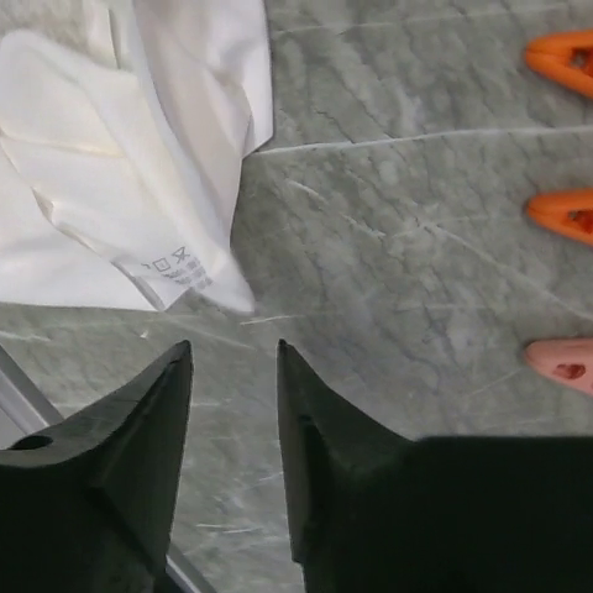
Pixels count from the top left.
the pink clip near 576,363 left-right relation to gripper: Right
the orange clip near 587,61 forward distance from tips along the approach axis: 0.081 m
lens-to-pink clip near 576,363 distance: 0.211 m
fingertip-to-orange clip near 587,61 lateral offset: Right: 0.117 m
